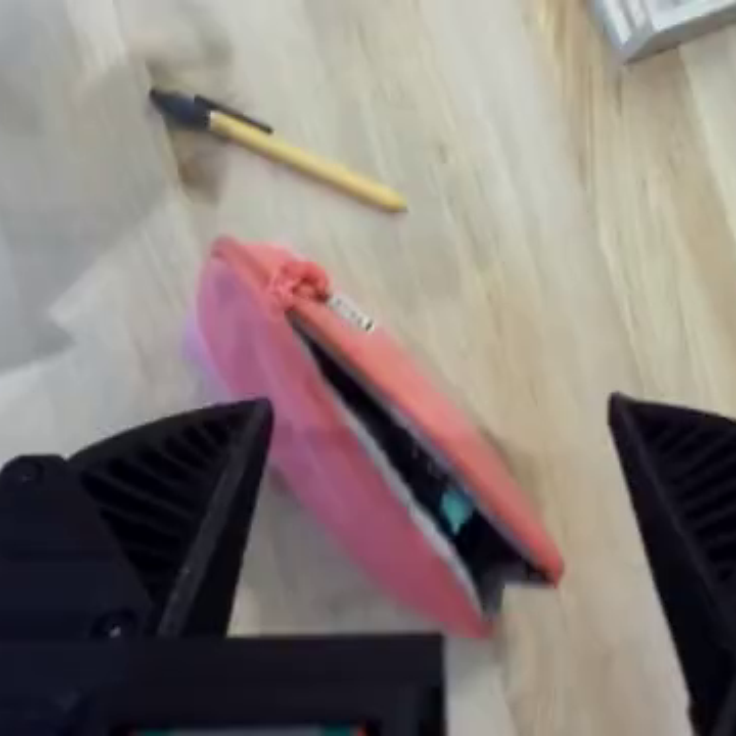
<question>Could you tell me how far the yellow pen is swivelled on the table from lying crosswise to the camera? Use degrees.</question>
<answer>20</answer>
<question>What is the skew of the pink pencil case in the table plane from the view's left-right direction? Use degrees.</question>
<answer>47</answer>
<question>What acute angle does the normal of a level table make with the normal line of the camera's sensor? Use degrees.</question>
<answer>9</answer>
